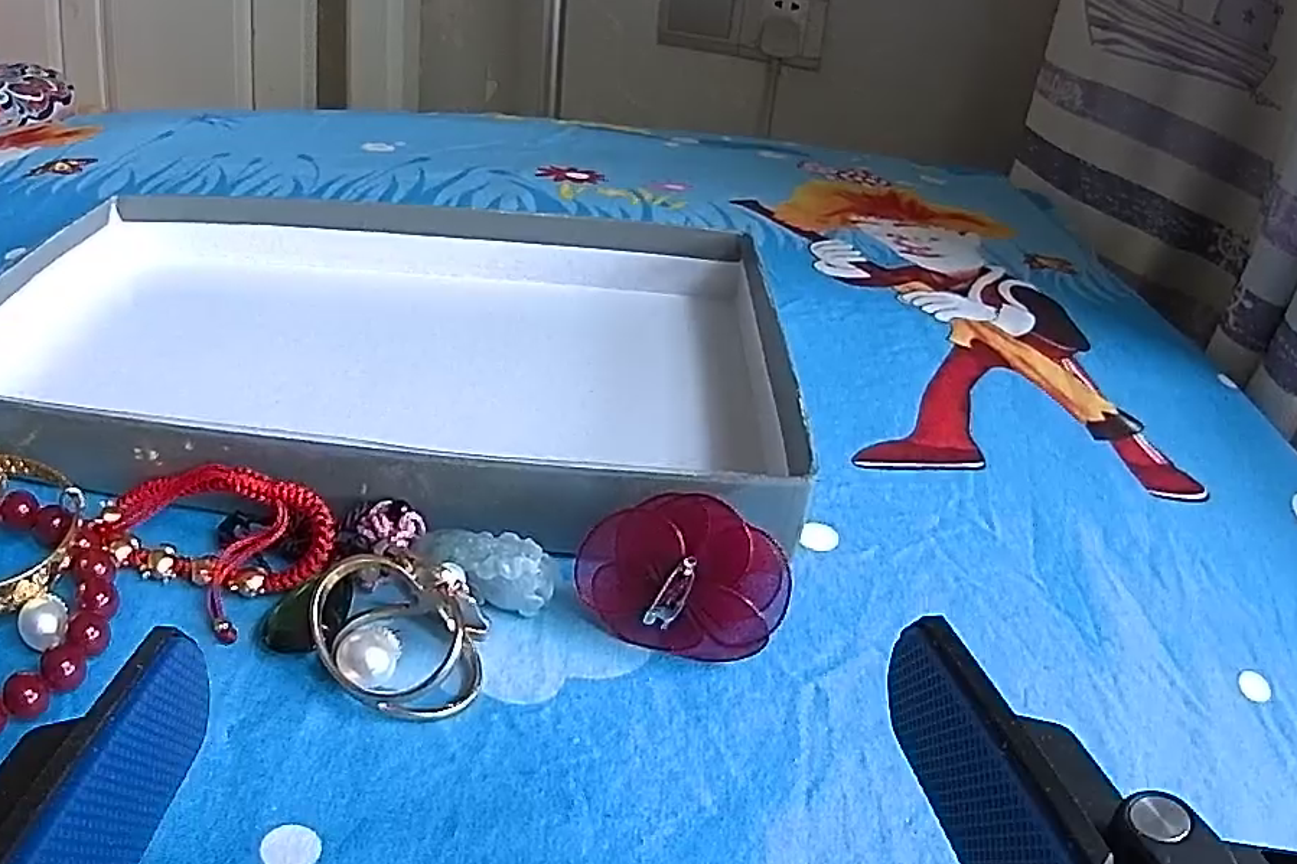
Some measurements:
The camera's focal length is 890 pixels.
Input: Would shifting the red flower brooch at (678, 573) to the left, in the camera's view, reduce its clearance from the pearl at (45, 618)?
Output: Yes.
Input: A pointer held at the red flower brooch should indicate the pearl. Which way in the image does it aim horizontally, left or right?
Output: Left.
